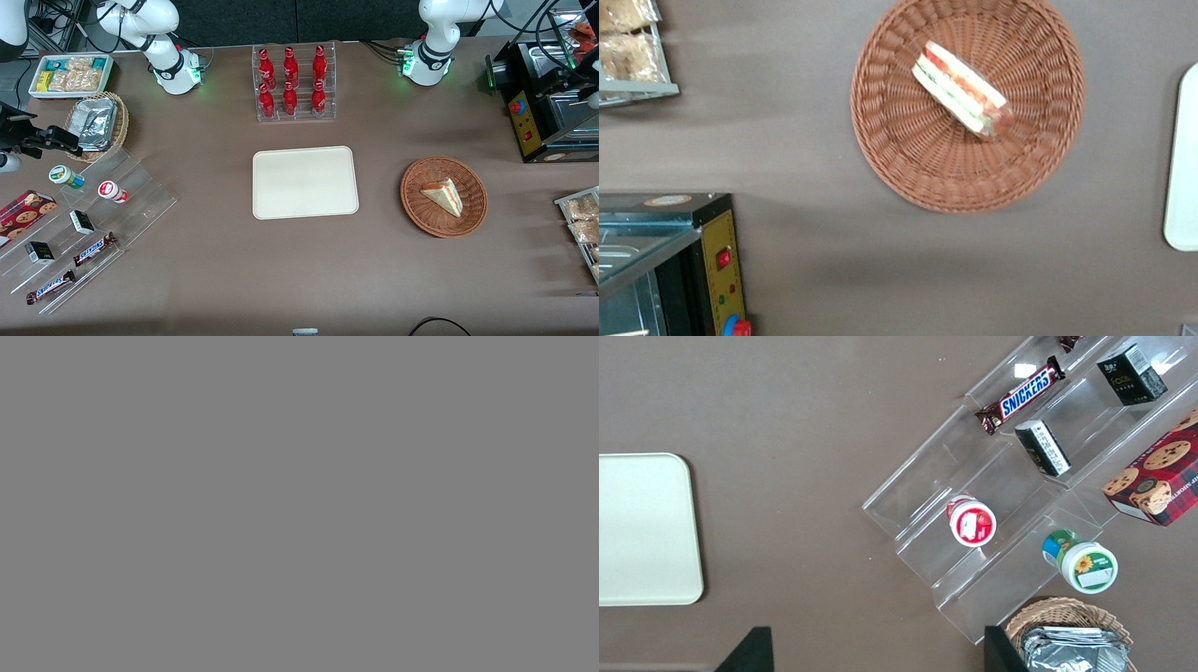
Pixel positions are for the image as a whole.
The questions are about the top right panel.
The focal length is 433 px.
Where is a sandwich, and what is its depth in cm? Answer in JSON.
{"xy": [960, 88], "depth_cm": 50.2}
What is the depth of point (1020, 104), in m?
0.58
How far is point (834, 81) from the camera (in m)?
0.60
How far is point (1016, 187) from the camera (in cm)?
58.8
